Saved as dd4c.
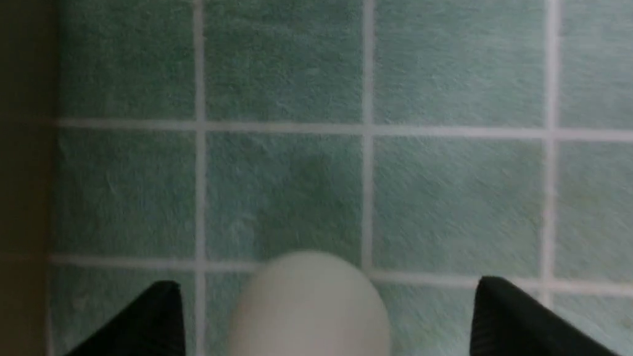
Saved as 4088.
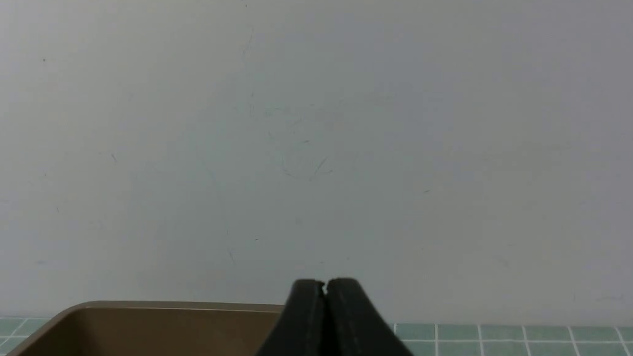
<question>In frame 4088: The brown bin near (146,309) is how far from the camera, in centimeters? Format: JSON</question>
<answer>{"value_cm": 61}</answer>
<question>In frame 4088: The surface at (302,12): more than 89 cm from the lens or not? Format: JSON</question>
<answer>{"value": false}</answer>
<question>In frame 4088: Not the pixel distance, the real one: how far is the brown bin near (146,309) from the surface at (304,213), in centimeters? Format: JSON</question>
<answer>{"value_cm": 21}</answer>
